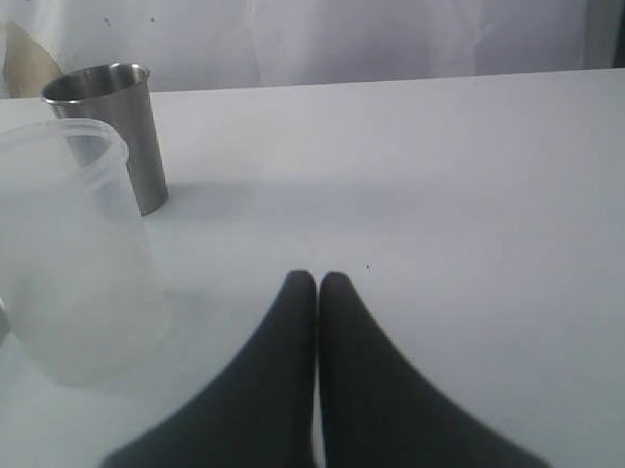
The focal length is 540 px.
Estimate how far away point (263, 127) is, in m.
0.63
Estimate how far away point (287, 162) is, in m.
0.54
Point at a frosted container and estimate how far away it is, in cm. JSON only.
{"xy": [54, 235], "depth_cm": 25.0}
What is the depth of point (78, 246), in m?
0.26
